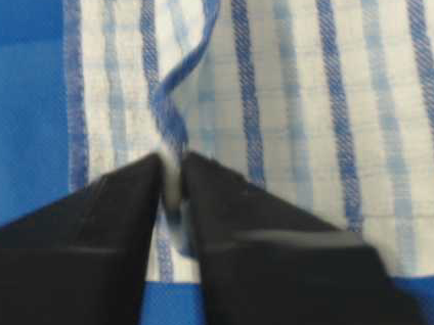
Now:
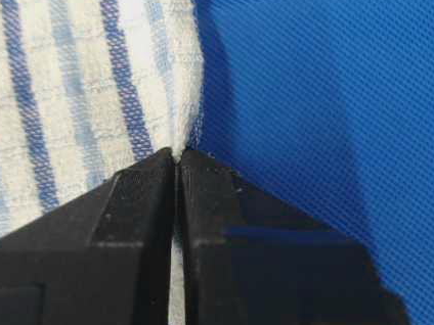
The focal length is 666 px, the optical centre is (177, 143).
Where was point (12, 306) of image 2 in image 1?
on the gripper
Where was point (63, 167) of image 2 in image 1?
[362, 91]
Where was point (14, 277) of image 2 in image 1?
on the gripper
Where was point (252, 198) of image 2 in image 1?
on the gripper
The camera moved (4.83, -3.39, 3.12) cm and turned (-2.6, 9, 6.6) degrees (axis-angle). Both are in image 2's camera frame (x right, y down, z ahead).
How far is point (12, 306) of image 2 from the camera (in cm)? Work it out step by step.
Same point in image 1: it moves with the camera, so can't triangulate
Depth by eye ~ 7.2 cm
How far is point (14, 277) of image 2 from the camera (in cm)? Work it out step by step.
Same point in image 1: it moves with the camera, so can't triangulate
Depth by eye ~ 7.8 cm
